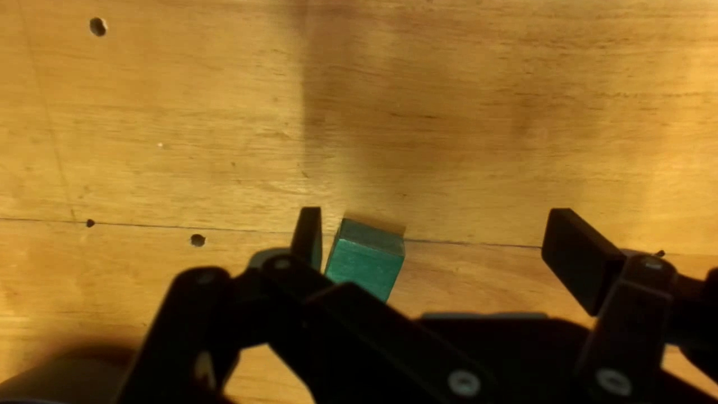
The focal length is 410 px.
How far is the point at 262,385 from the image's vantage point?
29.1 centimetres

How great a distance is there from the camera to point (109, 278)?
267mm

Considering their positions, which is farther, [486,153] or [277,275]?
[486,153]

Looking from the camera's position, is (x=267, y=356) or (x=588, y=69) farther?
(x=267, y=356)

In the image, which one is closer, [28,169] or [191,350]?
[191,350]

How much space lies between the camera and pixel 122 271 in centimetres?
26.4

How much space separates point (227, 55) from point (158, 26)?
37mm

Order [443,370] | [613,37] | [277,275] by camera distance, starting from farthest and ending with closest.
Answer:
[613,37]
[277,275]
[443,370]

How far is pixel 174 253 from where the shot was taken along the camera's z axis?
0.257 metres

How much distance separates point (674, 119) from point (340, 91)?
0.175m

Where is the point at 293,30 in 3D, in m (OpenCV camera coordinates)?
(-0.035, -0.089, 0.210)

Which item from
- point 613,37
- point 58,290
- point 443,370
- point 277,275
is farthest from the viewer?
point 58,290

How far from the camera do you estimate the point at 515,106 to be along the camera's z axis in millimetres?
217

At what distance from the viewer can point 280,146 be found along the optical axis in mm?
231

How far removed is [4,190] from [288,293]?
24.8 centimetres

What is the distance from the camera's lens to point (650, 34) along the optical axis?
20.3 centimetres

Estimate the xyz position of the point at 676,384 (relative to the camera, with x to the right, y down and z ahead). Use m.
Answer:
(0.060, 0.034, 0.078)

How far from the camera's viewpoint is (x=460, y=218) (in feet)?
0.784

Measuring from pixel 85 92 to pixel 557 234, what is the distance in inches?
9.65

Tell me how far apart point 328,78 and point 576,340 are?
17.3cm

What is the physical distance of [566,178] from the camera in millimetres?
228

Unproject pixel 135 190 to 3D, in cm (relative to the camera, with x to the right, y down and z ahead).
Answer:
(-13.4, -0.8, 24.4)

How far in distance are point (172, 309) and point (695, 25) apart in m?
0.255
